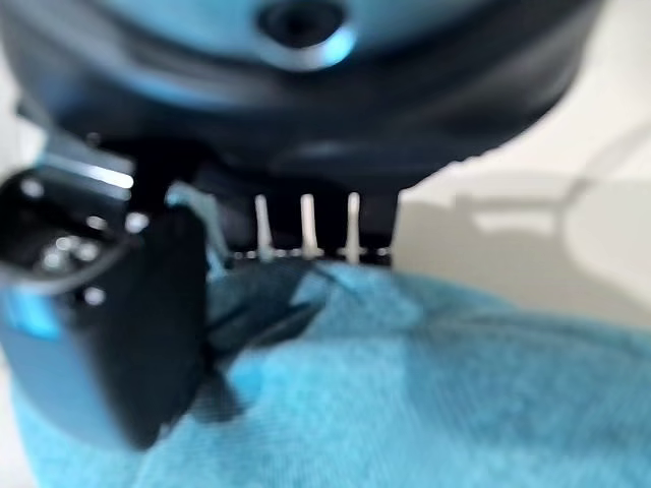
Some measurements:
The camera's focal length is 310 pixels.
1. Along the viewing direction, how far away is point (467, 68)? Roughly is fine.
about 0.04 meters
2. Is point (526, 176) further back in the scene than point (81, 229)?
yes
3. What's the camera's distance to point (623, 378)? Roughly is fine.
about 0.08 meters
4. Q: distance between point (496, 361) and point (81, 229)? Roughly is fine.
about 0.09 meters
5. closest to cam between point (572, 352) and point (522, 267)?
point (572, 352)
